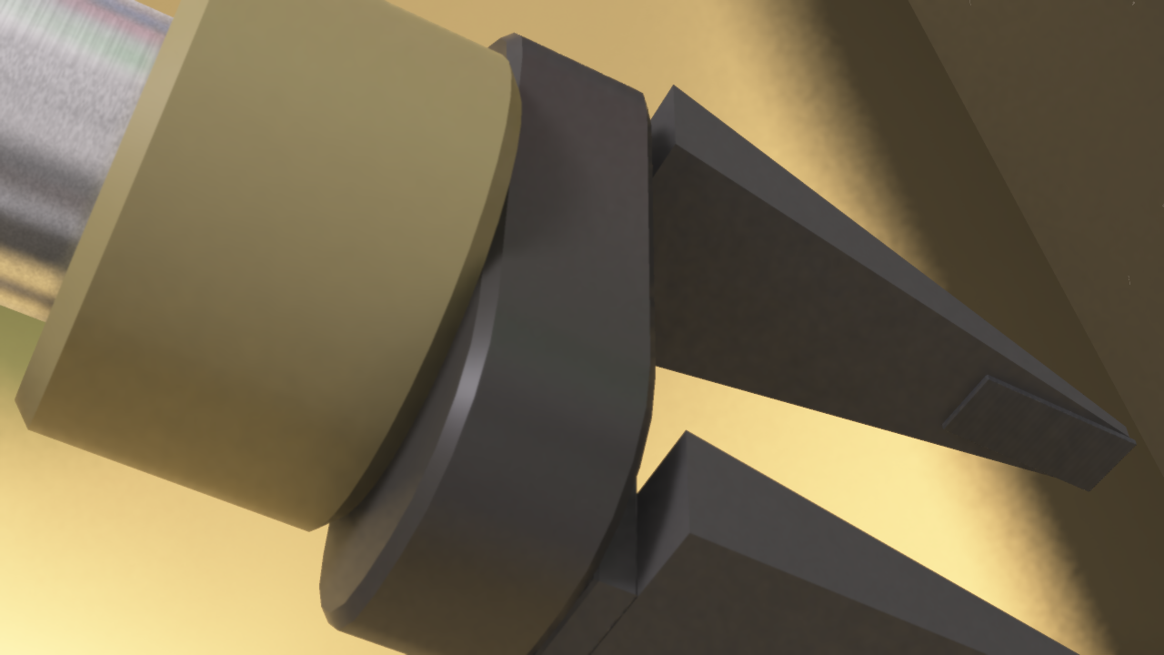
> Okay, the surface at [839, 33] versus the surface at [752, 243]: which one's closer to the camera? Tell me briefly.
The surface at [752, 243], by the look of it.
> Okay, the surface at [757, 616] versus the surface at [1028, 501]: which one's closer to the camera? Tell me briefly.
The surface at [757, 616], by the look of it.
> Okay, the surface at [1046, 382] versus the surface at [134, 416]: which one's closer to the camera? Tell me briefly.
The surface at [134, 416], by the look of it.
> Depth reading at the surface at [31, 379]? Tell me briefly.
I'd say 20.9 cm.
> Give the 3D distance separating the surface at [752, 243] and the surface at [1046, 382]. Tell me briefly.
I get 6.0 cm.
> Based on this photo, what's the distance between the surface at [839, 33] and the surface at [134, 416]? Tell me briefly.
About 36.0 cm, straight-line.
> What's the length of the vector from the surface at [31, 379] to the surface at [1028, 501]? Tell me briefly.
Somewhere around 27.3 cm.
